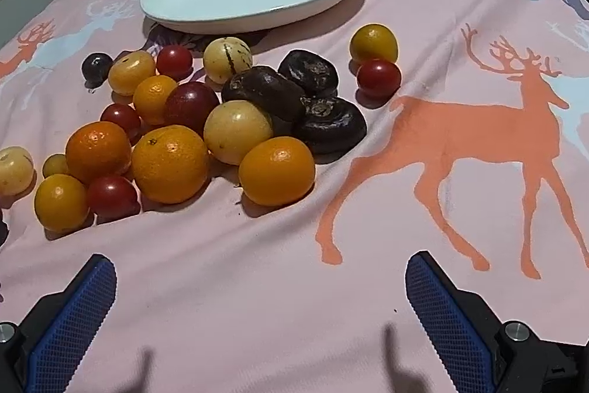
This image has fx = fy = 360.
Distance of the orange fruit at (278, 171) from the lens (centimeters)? ~18.4 centimeters
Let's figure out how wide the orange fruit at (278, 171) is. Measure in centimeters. ~4.0 centimeters
